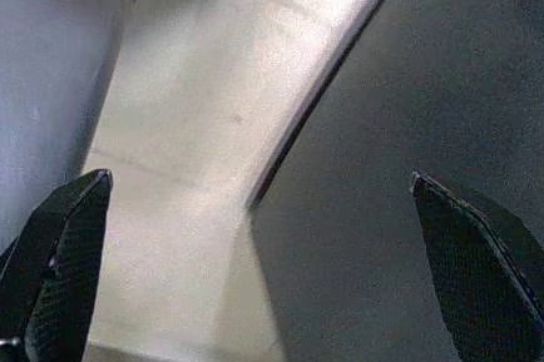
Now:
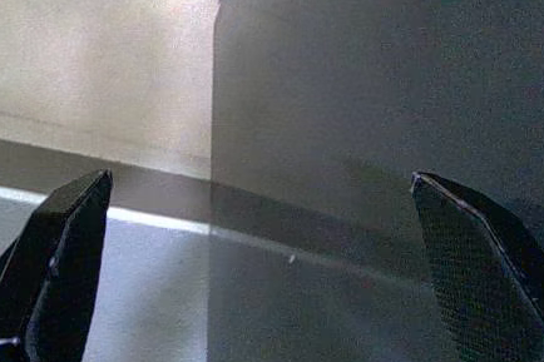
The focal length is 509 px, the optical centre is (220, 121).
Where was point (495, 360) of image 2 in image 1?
on the gripper
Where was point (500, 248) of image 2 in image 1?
on the gripper
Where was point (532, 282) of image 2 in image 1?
on the gripper
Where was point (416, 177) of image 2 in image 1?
on the gripper
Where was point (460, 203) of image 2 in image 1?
on the gripper
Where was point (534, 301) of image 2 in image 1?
on the gripper
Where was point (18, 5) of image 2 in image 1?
hidden
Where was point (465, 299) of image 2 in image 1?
on the gripper
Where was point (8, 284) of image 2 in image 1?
on the gripper
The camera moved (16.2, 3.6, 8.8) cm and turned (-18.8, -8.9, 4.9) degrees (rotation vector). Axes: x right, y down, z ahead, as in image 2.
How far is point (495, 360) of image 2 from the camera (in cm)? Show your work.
Same point in image 1: it moves with the camera, so can't triangulate
Depth by eye ≈ 8.0 cm
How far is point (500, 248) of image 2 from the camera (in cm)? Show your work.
Same point in image 1: it moves with the camera, so can't triangulate
Depth by eye ≈ 8.2 cm
